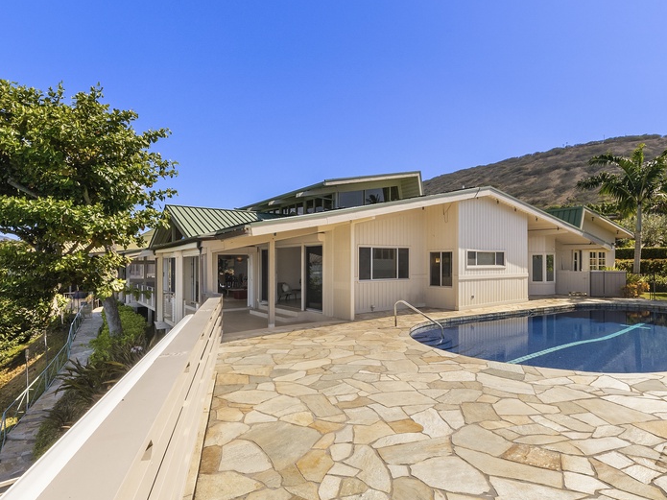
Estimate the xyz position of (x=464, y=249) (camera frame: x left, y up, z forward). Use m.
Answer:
(-4.61, 0.01, 12.67)

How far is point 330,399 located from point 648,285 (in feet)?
65.0

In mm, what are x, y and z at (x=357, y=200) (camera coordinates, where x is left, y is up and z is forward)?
(-1006, 1949, 14695)

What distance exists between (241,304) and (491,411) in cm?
1236

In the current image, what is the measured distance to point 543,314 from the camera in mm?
13300

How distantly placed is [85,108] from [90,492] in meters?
13.2

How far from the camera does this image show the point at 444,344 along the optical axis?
890 cm

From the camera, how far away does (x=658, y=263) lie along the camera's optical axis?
779 inches

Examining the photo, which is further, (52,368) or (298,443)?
(52,368)

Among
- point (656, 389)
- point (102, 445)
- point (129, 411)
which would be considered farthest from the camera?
point (656, 389)

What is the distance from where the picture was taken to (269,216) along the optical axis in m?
16.5

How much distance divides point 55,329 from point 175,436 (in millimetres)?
26562

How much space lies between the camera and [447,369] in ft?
19.5

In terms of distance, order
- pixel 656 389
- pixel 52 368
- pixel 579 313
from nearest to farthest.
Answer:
pixel 656 389
pixel 579 313
pixel 52 368

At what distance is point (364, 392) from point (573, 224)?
17996 mm

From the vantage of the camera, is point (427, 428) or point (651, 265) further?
point (651, 265)

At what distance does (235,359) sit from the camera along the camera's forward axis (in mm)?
6786

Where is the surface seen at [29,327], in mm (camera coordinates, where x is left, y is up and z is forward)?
(13954, -3638, 17801)

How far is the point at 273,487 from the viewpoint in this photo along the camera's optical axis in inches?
115

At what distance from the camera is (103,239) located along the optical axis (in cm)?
1095

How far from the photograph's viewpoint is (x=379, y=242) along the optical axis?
12226 millimetres

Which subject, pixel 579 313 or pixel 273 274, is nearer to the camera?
pixel 273 274

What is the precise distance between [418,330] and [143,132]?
1078 centimetres
